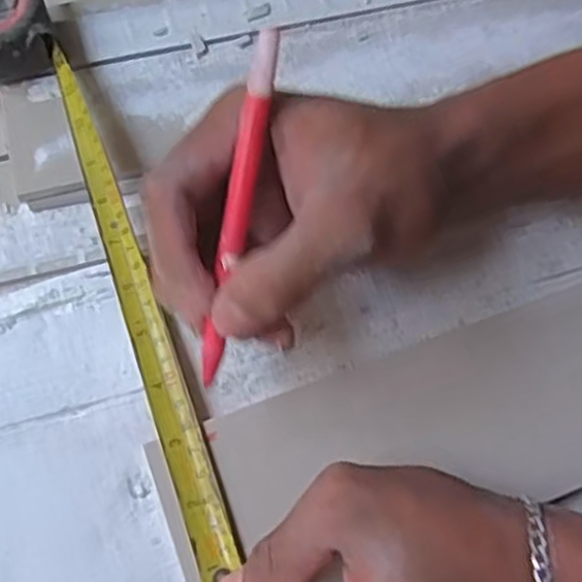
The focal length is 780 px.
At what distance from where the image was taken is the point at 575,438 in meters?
0.339

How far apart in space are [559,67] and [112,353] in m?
0.228

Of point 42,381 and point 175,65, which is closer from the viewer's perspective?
point 42,381

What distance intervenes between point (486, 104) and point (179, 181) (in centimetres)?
12.5

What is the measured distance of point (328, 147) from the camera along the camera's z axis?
274 millimetres

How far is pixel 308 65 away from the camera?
0.448m

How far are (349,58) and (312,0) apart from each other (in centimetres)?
4.9

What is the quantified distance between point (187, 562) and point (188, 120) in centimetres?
23.7

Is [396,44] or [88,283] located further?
[396,44]

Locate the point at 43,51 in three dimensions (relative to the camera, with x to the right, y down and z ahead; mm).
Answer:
(-138, -133, 415)

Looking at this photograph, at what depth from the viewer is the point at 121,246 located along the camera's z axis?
36.0cm

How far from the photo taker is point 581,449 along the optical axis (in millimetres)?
336

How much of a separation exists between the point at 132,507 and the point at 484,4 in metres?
0.362

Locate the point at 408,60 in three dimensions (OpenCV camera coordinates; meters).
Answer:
(0.069, -0.137, 0.456)

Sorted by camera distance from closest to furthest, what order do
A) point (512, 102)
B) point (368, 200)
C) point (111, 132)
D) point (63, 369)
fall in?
point (368, 200) < point (512, 102) < point (63, 369) < point (111, 132)

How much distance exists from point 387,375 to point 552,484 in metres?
0.078

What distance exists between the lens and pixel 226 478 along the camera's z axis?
0.317 m

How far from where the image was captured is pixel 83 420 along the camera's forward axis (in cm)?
32.9

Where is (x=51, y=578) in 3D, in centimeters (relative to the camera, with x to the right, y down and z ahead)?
(-9.3, 11.0, 30.2)

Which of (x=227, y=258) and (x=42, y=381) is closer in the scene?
(x=227, y=258)

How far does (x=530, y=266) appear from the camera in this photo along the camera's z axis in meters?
0.375

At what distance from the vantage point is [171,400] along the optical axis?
1.075 ft

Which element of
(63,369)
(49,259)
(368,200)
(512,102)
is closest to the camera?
(368,200)
